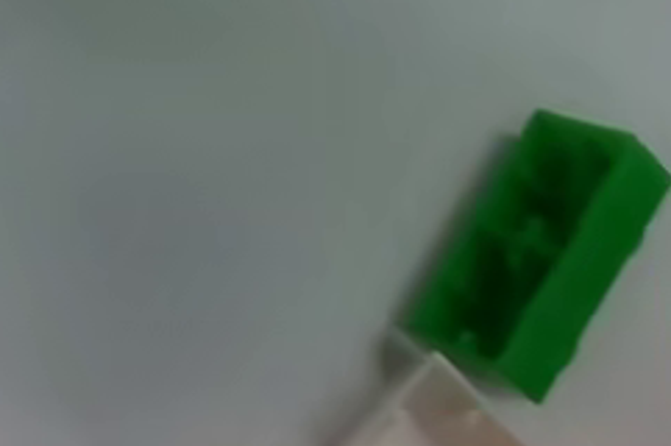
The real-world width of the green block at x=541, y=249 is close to 2.0 cm.
